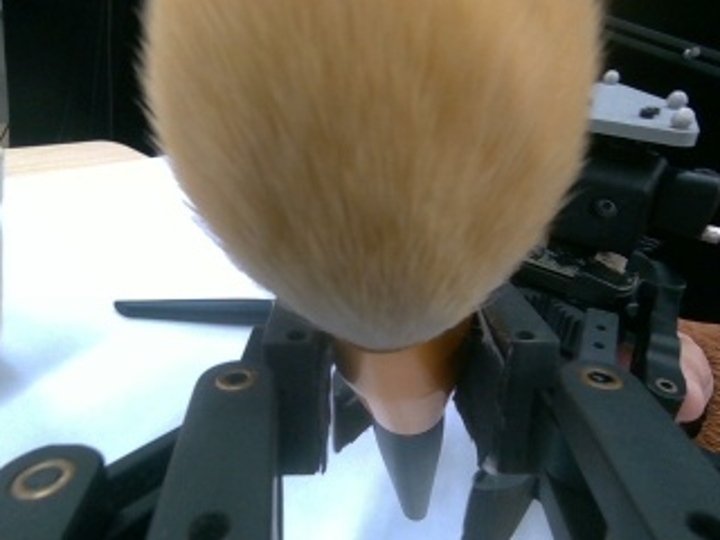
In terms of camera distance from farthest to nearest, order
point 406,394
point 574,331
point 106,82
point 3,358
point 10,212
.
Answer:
point 106,82 > point 10,212 > point 3,358 > point 574,331 > point 406,394

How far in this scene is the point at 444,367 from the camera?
0.291ft

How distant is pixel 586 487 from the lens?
68mm

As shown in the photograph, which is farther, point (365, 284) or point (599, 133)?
point (599, 133)

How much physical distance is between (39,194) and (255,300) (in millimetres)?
212

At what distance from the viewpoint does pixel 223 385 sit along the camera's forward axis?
0.237 ft

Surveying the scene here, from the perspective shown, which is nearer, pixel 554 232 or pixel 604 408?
pixel 604 408

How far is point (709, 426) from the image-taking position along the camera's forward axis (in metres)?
0.241

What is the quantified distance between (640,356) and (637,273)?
0.039m

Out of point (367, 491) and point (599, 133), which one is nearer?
point (599, 133)

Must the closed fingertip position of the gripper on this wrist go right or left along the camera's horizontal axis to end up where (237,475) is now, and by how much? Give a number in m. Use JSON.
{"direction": "left", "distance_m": 0.020}

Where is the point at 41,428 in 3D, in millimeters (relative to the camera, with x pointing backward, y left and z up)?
(-212, 142, -71)

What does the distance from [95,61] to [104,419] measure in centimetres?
125.3

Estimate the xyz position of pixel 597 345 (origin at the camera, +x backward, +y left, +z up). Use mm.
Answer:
(-153, -73, -23)

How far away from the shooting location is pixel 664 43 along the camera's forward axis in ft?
2.728

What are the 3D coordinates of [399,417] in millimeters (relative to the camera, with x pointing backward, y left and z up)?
(-93, -7, -28)

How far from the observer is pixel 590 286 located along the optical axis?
17.5cm

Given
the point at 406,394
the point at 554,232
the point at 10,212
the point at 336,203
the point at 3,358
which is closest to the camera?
the point at 336,203

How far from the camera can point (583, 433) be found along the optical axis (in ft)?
0.205

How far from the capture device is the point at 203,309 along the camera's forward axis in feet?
1.029

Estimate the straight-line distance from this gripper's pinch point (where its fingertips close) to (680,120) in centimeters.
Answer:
12.4

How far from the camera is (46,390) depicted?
230mm

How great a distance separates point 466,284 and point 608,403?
26 mm

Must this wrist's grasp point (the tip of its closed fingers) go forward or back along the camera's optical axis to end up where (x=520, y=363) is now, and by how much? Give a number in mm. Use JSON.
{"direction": "back", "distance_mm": 38}

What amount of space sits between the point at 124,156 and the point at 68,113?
0.884 meters

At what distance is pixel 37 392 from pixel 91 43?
1.229 m

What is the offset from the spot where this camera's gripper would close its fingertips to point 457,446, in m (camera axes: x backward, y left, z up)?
(-0.182, -0.053, -0.099)
